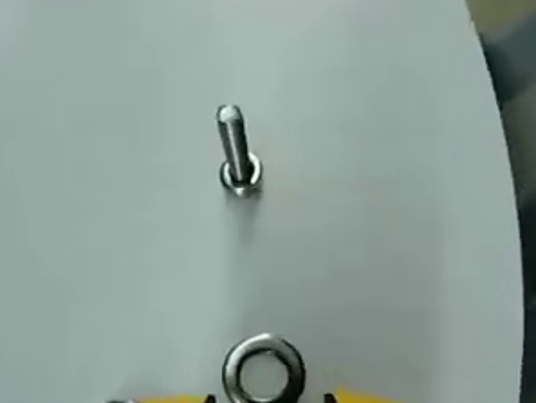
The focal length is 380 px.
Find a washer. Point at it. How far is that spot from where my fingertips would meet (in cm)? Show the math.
Where the fingertips would meet: pixel (256, 373), depth ≈ 12.4 cm
Washer: pixel (266, 342), depth ≈ 16.7 cm
Forward = object depth - fingertip depth = 16.7 - 12.4 = 4.3 cm
Right of the fingertips ≈ 0.4 cm
Down from the fingertips ≈ 0.2 cm
Distance = √(forward² + right² + down²) = √(4.3² + 0.4² + 0.2²) = 4.3 cm
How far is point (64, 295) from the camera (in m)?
0.176
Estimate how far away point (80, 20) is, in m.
0.234
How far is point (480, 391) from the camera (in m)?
0.156
